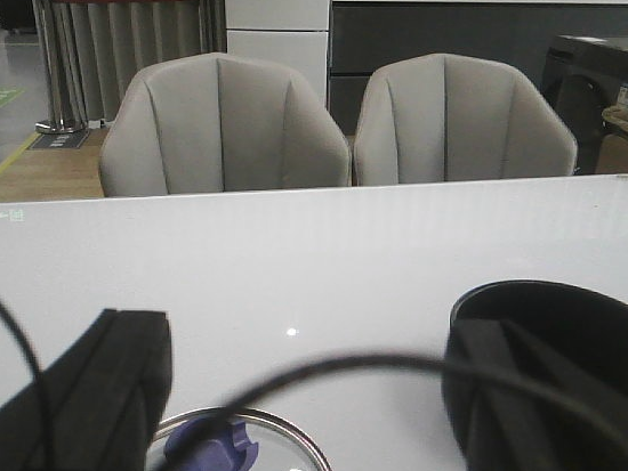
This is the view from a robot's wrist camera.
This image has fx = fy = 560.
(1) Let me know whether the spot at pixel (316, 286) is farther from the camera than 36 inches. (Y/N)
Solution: N
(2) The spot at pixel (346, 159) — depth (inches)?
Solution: Its depth is about 43.0 inches.
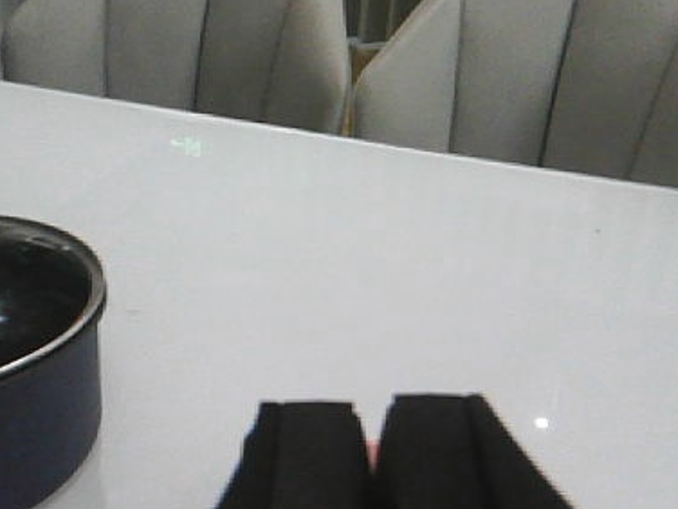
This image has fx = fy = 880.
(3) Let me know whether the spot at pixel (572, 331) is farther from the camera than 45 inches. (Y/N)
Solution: N
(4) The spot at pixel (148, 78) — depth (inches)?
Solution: Its depth is about 48.5 inches.
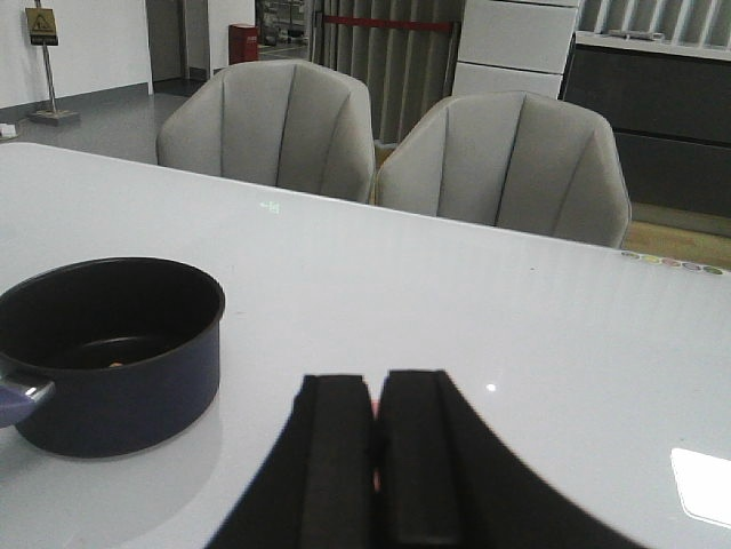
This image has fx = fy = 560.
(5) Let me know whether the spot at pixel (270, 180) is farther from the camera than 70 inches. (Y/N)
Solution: N
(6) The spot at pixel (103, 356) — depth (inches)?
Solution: Its depth is about 20.4 inches.
